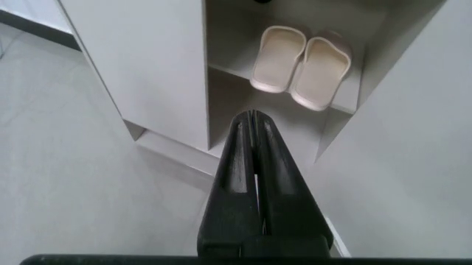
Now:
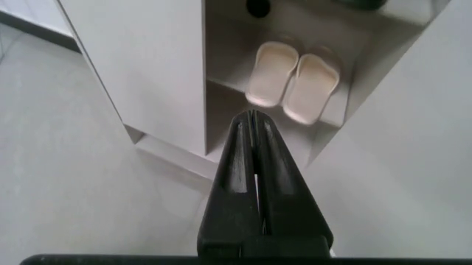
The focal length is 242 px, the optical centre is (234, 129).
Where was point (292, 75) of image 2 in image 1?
[299, 60]
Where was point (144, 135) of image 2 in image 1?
[146, 130]
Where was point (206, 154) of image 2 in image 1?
[209, 148]
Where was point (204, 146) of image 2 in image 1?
[207, 140]
